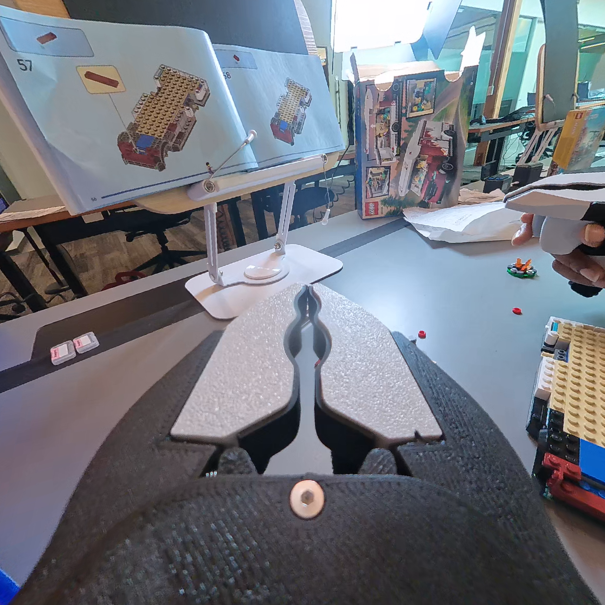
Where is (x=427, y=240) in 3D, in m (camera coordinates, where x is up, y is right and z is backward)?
(0.114, 0.233, -0.518)

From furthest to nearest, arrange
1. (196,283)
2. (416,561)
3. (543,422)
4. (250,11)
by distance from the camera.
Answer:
(196,283)
(250,11)
(543,422)
(416,561)

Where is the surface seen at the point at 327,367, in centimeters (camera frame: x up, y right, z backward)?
(-1.9, 0.7, -8.1)

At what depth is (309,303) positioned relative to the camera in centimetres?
12.0

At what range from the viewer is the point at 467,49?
1.822 feet

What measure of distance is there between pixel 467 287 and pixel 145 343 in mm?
414

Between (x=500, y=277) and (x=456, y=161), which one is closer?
(x=500, y=277)

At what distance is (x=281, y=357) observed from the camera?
0.280ft

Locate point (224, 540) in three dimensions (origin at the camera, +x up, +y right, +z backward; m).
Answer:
(-0.038, -0.012, -0.045)

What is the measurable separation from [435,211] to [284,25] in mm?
416

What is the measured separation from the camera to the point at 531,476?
0.566 feet

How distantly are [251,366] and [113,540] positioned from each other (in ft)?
0.145

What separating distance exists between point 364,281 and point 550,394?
252mm

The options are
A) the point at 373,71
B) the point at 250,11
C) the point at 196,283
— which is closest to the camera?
the point at 250,11

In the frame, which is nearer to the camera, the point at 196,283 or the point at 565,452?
the point at 565,452

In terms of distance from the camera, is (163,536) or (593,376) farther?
(593,376)

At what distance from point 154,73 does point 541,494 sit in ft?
1.412

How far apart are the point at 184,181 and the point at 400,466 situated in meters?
0.301

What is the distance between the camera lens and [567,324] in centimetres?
25.6

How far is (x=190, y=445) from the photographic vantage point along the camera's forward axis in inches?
2.47

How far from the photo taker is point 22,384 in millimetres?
308

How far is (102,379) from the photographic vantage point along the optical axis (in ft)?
0.983

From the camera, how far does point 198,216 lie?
13.021ft
